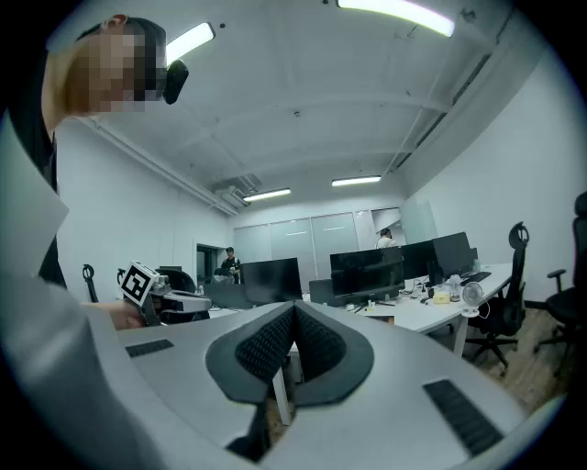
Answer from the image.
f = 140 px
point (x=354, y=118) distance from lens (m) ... 2.08
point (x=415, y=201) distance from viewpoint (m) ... 2.70
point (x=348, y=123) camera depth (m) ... 2.20
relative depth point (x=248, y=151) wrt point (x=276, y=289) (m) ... 1.76
